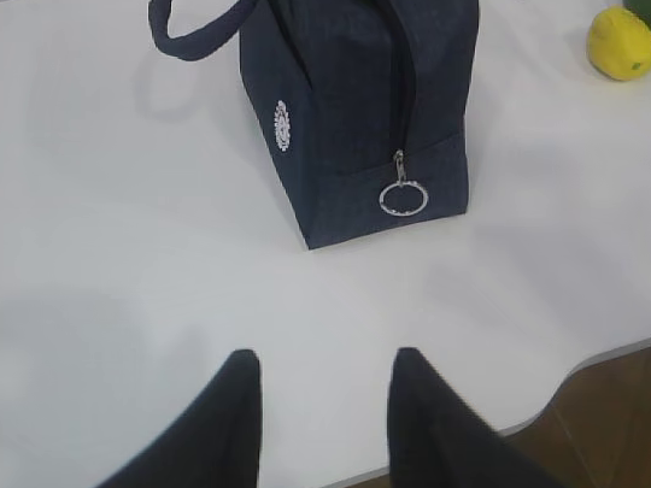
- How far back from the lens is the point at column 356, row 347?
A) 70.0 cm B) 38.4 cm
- B)
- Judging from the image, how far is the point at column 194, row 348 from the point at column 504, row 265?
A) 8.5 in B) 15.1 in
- A)
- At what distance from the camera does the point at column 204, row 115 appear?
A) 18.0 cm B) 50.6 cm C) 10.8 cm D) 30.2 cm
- B)
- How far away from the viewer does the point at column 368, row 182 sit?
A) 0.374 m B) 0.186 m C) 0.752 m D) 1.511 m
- A)
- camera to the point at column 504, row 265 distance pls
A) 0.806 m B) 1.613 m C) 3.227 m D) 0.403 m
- D)
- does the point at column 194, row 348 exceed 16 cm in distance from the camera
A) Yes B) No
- A)
